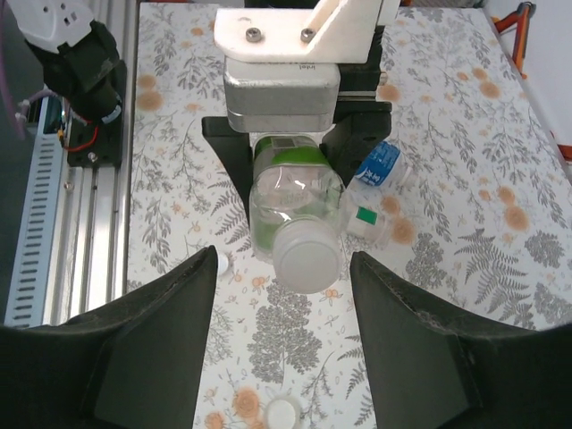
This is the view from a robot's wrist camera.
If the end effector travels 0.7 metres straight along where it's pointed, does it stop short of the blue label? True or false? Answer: False.
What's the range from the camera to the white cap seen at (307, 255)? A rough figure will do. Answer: Approx. 0.16 metres.
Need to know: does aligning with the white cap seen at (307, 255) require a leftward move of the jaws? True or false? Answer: False.
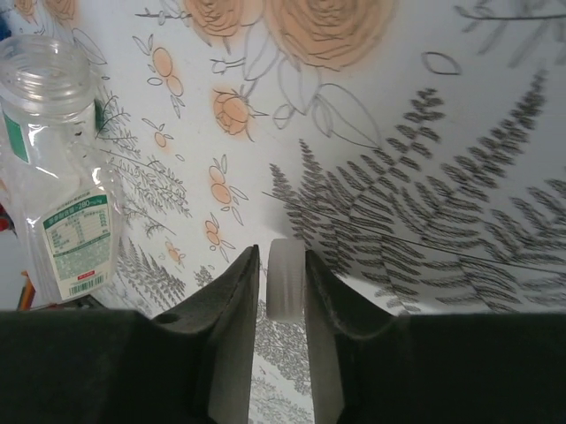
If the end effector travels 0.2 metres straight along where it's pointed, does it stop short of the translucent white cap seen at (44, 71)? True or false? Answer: False.
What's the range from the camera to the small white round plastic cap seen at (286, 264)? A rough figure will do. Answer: Approx. 0.14 metres.
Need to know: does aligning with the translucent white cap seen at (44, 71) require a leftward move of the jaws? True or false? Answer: True.
